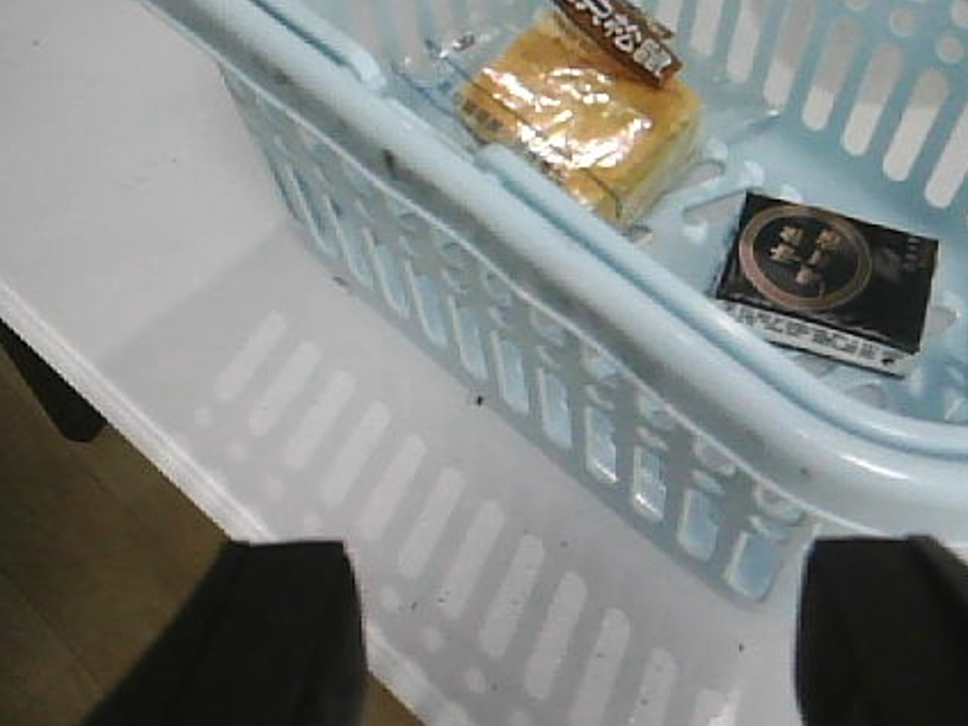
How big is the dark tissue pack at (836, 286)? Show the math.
True span: about 7.1 cm
Edges: (729, 257), (925, 310)
Span in the image = sqrt((925 - 729)^2 + (310 - 257)^2) = 203 px
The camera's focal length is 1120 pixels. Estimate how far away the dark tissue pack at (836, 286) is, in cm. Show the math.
Distance from the camera = focal length * true span / span in the image = 1120 * 7.1 / 203 = 39.2 cm
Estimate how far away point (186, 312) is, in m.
0.434
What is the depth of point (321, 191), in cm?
37.3
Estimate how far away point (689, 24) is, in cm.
46.2
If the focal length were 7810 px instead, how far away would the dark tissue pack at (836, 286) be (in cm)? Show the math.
Distance from the camera = focal length * true span / span in the image = 7810 * 7.1 / 203 = 273.2 cm
